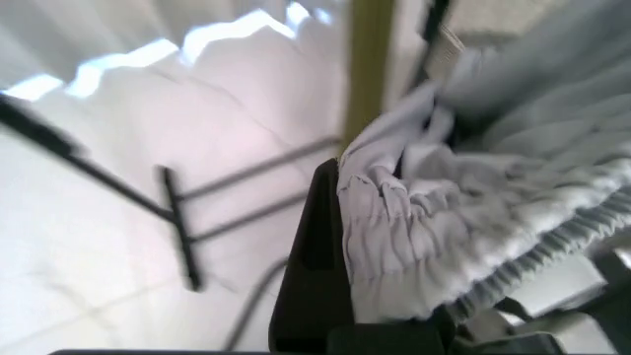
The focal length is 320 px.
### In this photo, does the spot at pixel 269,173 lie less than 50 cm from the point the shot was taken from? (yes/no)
No

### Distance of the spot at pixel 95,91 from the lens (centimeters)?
118.9

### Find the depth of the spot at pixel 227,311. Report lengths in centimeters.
88.3

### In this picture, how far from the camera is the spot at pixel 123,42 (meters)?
1.196

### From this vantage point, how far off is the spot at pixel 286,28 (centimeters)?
129.4

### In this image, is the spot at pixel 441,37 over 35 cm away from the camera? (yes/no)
Yes

